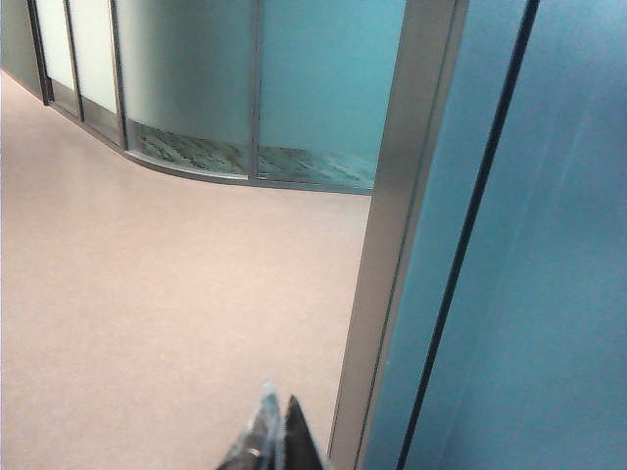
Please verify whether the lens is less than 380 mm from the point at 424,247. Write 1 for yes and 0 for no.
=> 1
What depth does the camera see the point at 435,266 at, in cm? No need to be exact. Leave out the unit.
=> 22
